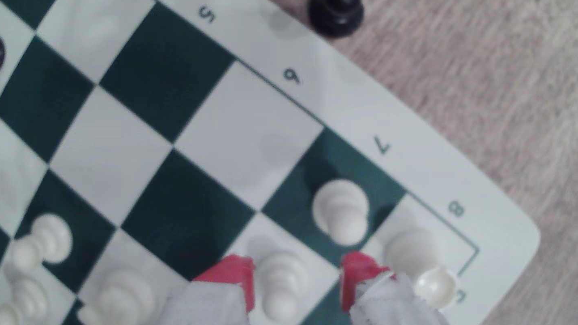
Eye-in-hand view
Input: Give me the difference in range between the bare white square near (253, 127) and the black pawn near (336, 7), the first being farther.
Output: Roughly 1.2 inches farther from the camera.
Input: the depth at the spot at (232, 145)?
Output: Estimated at 6.6 inches.
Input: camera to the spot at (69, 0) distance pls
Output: That's 6.4 inches.
